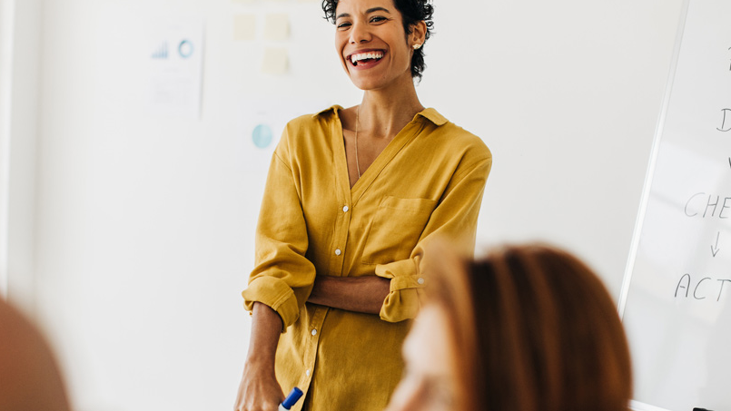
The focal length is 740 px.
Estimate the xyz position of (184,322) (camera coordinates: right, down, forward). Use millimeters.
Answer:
(-748, 485, 3040)

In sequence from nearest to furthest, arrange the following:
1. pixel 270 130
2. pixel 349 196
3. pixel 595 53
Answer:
pixel 349 196 → pixel 595 53 → pixel 270 130

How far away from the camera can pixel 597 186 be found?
2.15 m

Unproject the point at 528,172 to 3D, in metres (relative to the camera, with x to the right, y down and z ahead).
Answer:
(0.50, -0.10, 2.27)

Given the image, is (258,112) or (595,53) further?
(258,112)

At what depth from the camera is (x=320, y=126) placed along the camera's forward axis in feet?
5.62

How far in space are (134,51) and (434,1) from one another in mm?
1378

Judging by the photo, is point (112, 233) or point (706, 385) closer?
point (706, 385)

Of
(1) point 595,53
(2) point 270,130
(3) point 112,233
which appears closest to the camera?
(1) point 595,53

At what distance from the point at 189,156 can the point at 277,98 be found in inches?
19.5

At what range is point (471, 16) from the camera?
2.36m

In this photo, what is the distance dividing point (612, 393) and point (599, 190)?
1.58 m

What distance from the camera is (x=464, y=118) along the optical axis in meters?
2.38

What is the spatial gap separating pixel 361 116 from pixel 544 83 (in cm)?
77

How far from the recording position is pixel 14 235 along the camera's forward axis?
11.1 feet

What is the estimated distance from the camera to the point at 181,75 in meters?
2.97

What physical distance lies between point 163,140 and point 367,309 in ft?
5.91

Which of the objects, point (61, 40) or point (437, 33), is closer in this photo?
point (437, 33)

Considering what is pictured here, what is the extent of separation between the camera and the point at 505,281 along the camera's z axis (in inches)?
26.7

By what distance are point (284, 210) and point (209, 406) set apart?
1622 mm

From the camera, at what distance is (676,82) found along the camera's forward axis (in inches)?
71.1

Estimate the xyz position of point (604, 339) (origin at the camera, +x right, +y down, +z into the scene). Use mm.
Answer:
(213, 120, 656)

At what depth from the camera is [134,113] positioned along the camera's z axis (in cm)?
313
